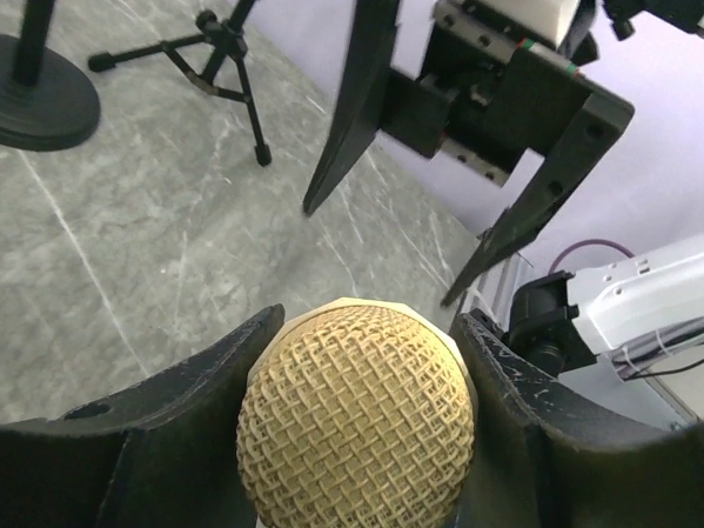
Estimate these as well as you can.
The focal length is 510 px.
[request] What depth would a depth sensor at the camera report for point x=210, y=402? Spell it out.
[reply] Four inches.
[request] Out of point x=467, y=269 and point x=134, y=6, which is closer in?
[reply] Point x=467, y=269.
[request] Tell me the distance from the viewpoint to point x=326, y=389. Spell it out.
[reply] Four inches.
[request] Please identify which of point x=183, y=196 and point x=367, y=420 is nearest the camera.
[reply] Point x=367, y=420.
